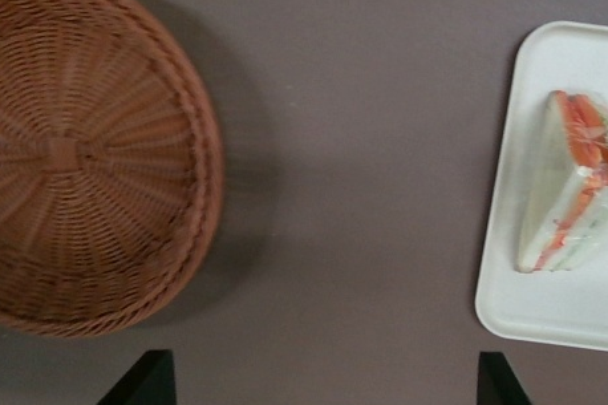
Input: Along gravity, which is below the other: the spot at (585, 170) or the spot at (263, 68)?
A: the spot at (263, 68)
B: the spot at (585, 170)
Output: A
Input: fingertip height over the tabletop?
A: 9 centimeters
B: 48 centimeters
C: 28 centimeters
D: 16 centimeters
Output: C
